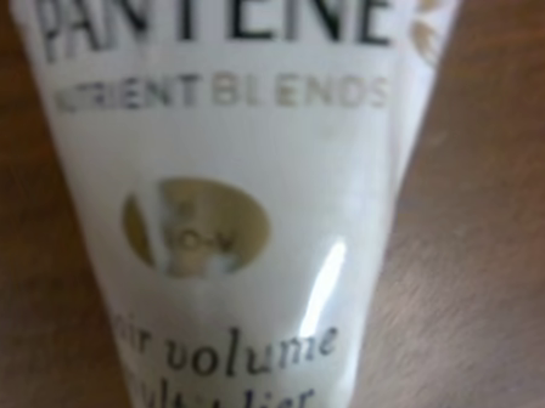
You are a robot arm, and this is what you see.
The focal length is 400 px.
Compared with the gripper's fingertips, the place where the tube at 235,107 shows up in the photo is higher.
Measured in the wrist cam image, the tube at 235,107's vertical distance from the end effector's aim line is 0.061 m up.
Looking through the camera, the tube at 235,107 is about 0.058 m away.
